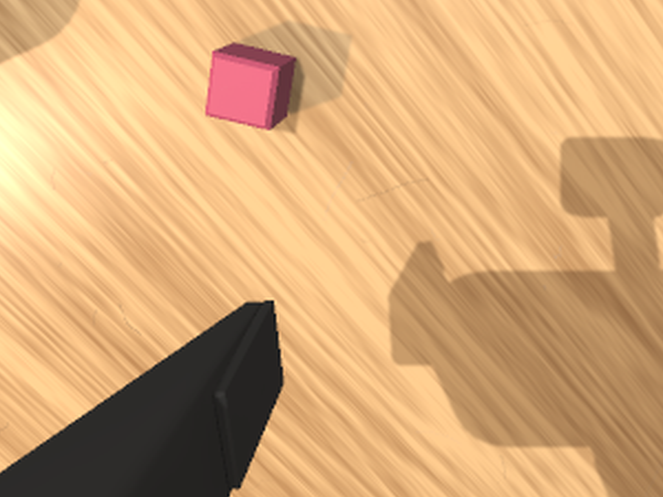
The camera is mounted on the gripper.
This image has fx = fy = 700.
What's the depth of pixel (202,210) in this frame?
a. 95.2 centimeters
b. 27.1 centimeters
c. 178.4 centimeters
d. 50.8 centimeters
b
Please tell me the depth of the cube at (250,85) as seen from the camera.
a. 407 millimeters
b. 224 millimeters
b
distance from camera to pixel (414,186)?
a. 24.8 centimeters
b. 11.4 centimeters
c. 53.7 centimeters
a
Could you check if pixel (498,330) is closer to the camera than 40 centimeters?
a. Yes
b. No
a
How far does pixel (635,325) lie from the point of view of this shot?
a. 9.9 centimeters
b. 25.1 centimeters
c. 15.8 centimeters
b
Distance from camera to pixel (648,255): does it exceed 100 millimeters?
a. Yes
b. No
a
